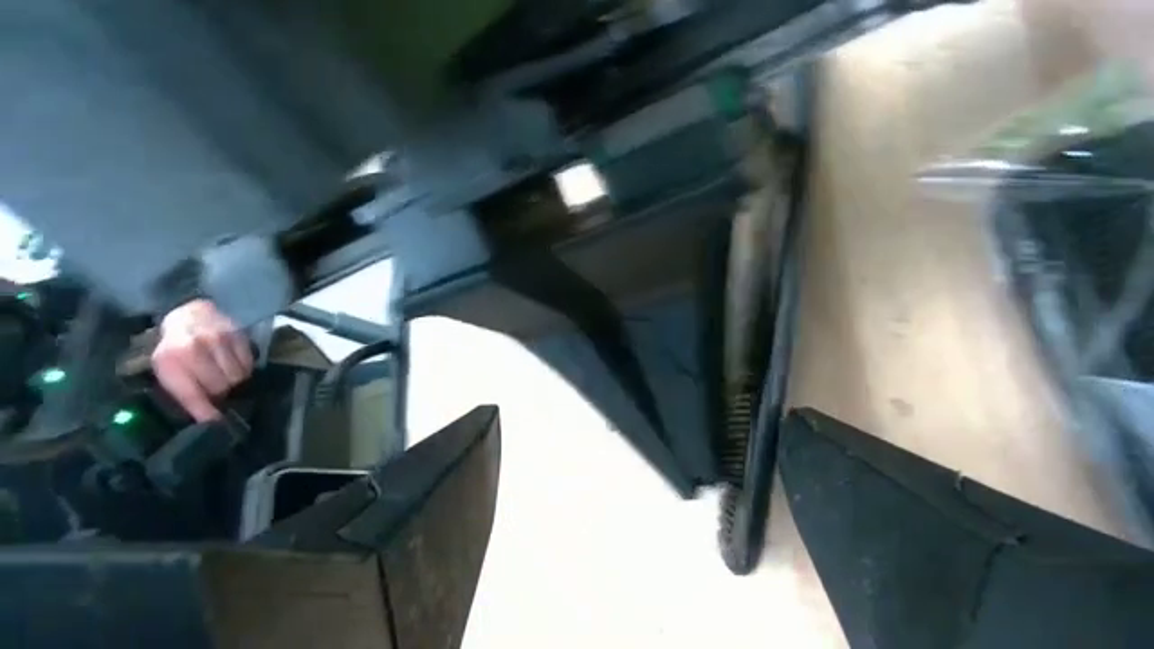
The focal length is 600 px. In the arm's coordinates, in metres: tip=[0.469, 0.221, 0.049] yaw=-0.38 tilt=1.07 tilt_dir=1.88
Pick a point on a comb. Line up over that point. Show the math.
Comb: at (749, 343)
Spot straight below the gripper: (743, 453)
Error right in the image ~ 0.006 m
Error up in the image ~ 0.023 m
Image right, in the arm's axes = (cos(yaw), sin(yaw)) = (cos(-0.38), sin(-0.38)) = (0.929, -0.371)
Image up, in the arm's axes = (-sin(yaw), cos(yaw)) = (0.371, 0.929)
Move = error right * image right + error up * image up = 0.006 * (0.929, -0.371) + 0.023 * (0.371, 0.929) = (0.014, 0.019) m
Goal = tip + move = (0.469, 0.221) + (0.014, 0.019) = (0.483, 0.240) m
Distance to move = sqrt(0.014**2 + 0.019**2) = 0.024 m
Lined up to begin with (within 0.02 m)? 0.024 >= 0.02, so no
